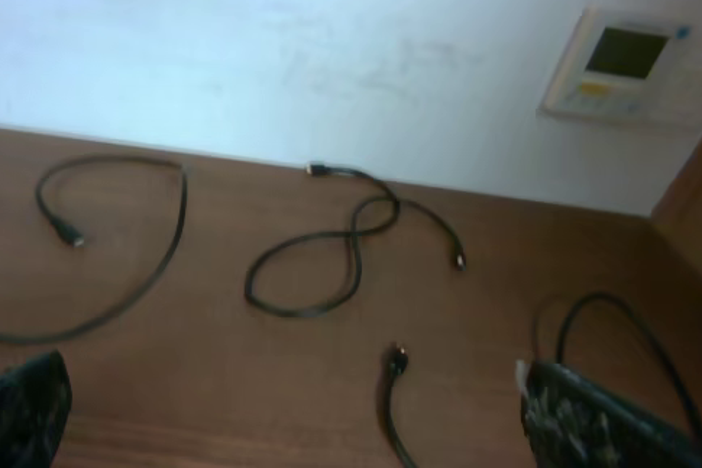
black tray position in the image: no black tray in this image
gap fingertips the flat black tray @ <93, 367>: can't see any flat black tray
